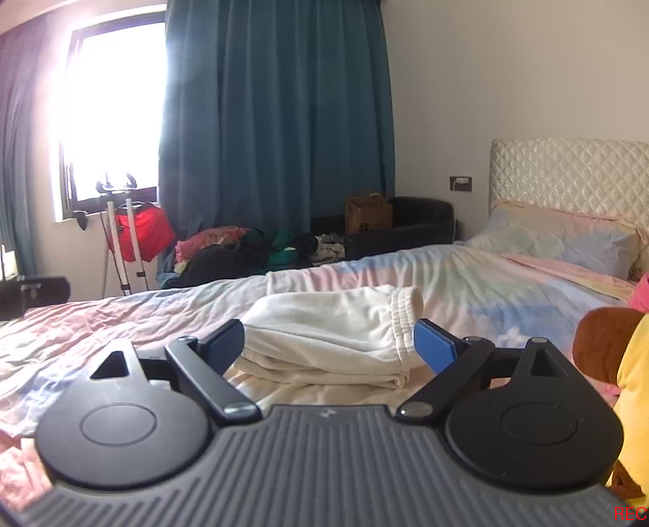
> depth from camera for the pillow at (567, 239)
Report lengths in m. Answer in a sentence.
The pillow at (567, 239) lies at roughly 0.76 m from the camera.
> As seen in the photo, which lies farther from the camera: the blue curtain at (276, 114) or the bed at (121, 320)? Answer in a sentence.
Out of the blue curtain at (276, 114) and the bed at (121, 320), the one further from the camera is the blue curtain.
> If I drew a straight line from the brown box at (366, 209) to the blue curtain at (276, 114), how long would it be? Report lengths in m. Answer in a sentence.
A string stretched from the brown box at (366, 209) to the blue curtain at (276, 114) would measure 0.82 m.
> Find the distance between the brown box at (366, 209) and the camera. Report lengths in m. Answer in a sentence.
The distance between the lens and the brown box at (366, 209) is 1.78 m.
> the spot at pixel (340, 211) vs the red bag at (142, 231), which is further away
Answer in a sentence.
In terms of distance to the camera, between the spot at pixel (340, 211) and the red bag at (142, 231) the larger belongs to the spot at pixel (340, 211).
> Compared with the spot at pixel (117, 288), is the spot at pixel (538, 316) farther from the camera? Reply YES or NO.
NO.
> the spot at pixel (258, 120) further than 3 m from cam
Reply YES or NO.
NO.
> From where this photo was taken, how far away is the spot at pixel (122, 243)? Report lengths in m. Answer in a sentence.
The spot at pixel (122, 243) appears at a camera distance of 1.26 m.
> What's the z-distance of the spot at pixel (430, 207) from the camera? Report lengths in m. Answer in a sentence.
Seen from the camera, the spot at pixel (430, 207) lies at a depth of 1.74 m.
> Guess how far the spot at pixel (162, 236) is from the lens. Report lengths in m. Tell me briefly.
The depth of the spot at pixel (162, 236) is 1.39 m.
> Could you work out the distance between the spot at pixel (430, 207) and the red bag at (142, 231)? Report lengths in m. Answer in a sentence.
The real-world distance between the spot at pixel (430, 207) and the red bag at (142, 231) is approximately 1.62 m.
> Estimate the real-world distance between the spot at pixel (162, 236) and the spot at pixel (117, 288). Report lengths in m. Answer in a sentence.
Measured in 3D, the distance from the spot at pixel (162, 236) to the spot at pixel (117, 288) is 0.60 m.
